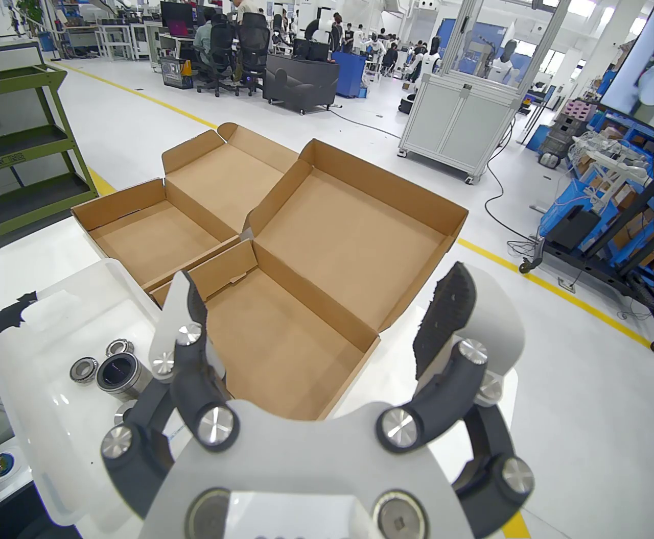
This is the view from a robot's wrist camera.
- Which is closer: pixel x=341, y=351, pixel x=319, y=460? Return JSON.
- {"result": "pixel x=319, y=460"}
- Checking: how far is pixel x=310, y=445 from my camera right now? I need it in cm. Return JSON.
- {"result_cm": 5.5}
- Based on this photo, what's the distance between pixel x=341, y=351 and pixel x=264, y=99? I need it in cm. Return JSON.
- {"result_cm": 423.4}
